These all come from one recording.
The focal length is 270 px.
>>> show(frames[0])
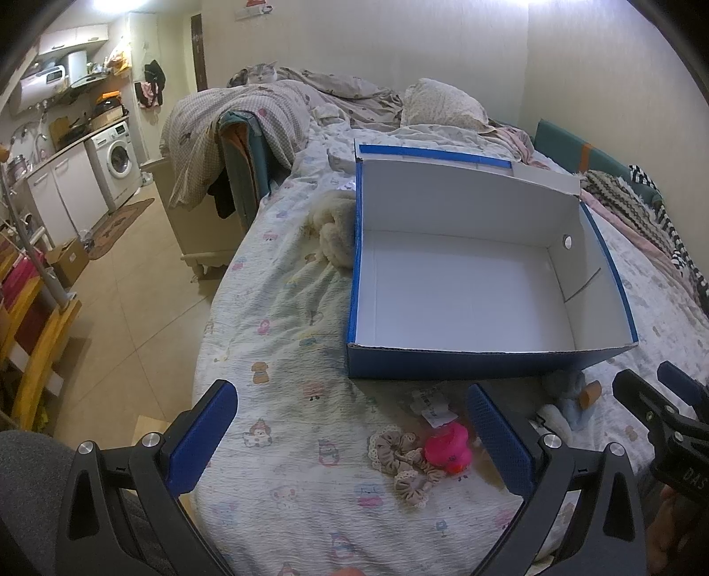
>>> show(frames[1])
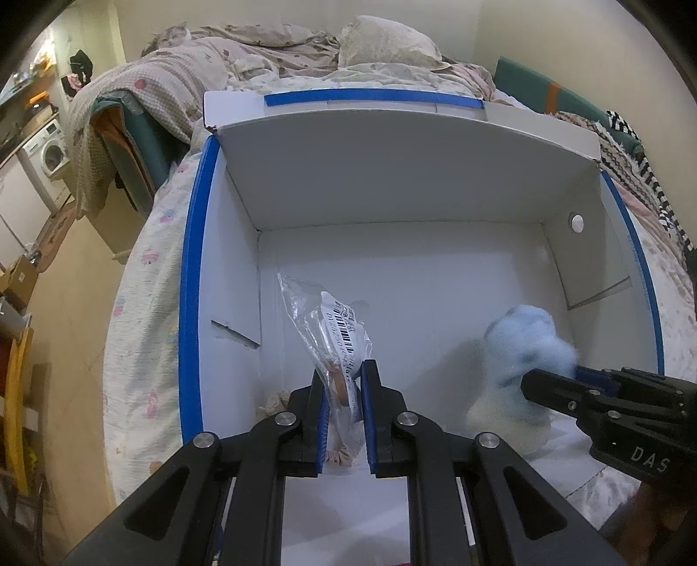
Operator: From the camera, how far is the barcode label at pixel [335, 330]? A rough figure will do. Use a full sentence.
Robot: The barcode label at pixel [335, 330] is at a depth of 0.11 m.
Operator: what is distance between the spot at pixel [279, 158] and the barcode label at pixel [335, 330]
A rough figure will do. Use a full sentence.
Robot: The 3D distance between the spot at pixel [279, 158] and the barcode label at pixel [335, 330] comes to 0.12 m.
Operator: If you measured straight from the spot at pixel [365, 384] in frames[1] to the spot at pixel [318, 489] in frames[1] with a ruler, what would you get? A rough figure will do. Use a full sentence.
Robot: The vector from the spot at pixel [365, 384] in frames[1] to the spot at pixel [318, 489] in frames[1] has a length of 0.13 m.
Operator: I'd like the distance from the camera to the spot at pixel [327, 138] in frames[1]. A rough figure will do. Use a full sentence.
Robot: From the look of it, the spot at pixel [327, 138] in frames[1] is 0.15 m from the camera.
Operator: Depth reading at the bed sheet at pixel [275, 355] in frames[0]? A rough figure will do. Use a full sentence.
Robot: The camera sees the bed sheet at pixel [275, 355] in frames[0] at a depth of 0.30 m.
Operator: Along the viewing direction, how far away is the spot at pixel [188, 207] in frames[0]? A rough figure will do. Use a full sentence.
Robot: Relative to the camera, the spot at pixel [188, 207] in frames[0] sits at a depth of 0.63 m.
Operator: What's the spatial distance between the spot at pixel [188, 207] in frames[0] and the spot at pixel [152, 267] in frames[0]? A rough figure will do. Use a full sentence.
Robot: Measured point to point, the spot at pixel [188, 207] in frames[0] and the spot at pixel [152, 267] in frames[0] are 0.81 m apart.
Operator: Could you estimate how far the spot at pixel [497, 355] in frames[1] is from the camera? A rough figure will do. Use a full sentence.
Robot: From the look of it, the spot at pixel [497, 355] in frames[1] is 0.14 m from the camera.
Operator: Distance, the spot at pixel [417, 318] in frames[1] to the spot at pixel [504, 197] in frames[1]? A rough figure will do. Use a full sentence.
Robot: The spot at pixel [504, 197] in frames[1] lies at a distance from the spot at pixel [417, 318] in frames[1] of about 0.15 m.
